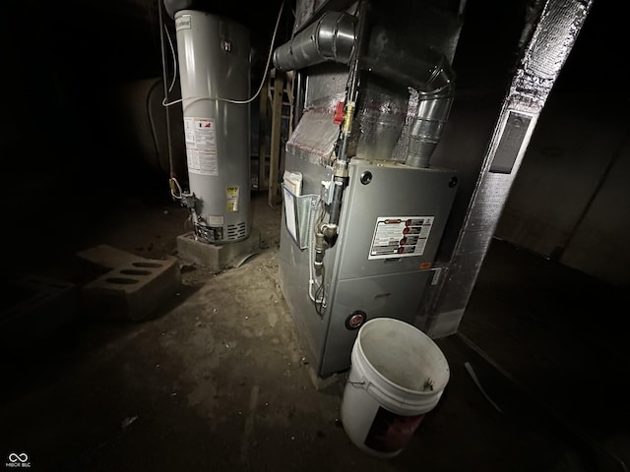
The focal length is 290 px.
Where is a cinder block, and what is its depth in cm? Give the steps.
Position in the image: (129, 284)
Endpoints: (81, 287), (180, 282)
Size in pixels = sqrt((180 - 81)^2 + (287 - 282)^2) = 99 px
True size: about 45.4 cm
Depth = focal length * true size / size in pixels = 290 * 45.4 / 99 = 133.0 cm
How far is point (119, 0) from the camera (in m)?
1.825
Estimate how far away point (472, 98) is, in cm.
104.7
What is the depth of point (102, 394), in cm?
100.2
